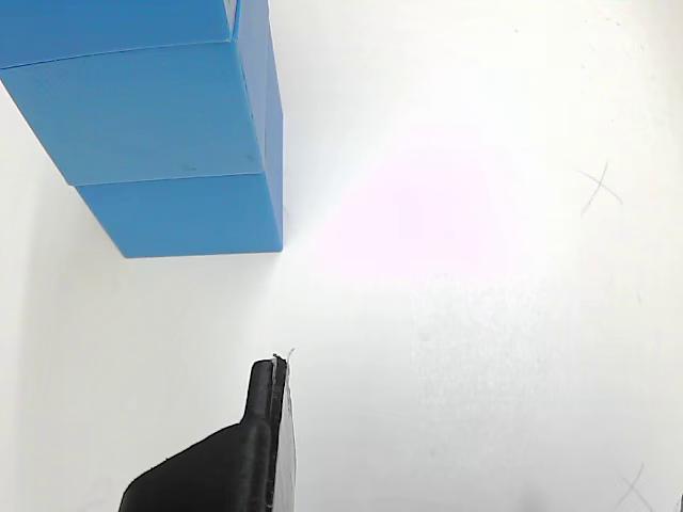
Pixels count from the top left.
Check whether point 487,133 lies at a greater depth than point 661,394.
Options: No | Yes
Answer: Yes
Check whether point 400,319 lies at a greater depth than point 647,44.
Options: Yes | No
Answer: No
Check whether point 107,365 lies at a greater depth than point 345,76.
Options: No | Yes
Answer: No
